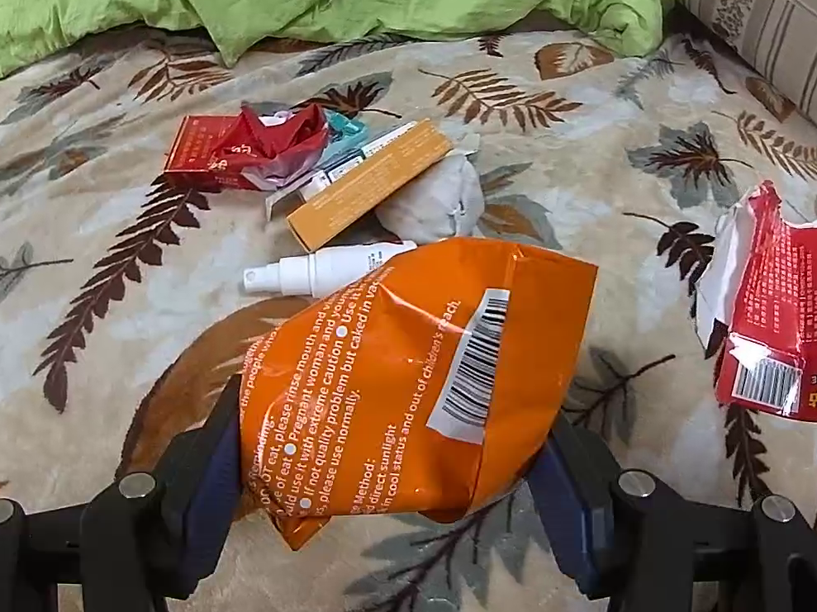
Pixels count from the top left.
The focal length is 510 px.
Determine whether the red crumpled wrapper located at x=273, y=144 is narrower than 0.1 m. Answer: yep
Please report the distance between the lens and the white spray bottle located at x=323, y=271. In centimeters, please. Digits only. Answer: 27.9
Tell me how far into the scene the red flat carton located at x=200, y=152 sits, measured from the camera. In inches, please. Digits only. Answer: 14.0
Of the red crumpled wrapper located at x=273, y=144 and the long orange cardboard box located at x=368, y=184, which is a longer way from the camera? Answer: red crumpled wrapper
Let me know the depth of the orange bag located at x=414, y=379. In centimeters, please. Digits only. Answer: 8.9
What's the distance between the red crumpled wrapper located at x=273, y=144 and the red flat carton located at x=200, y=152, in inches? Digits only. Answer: 2.6
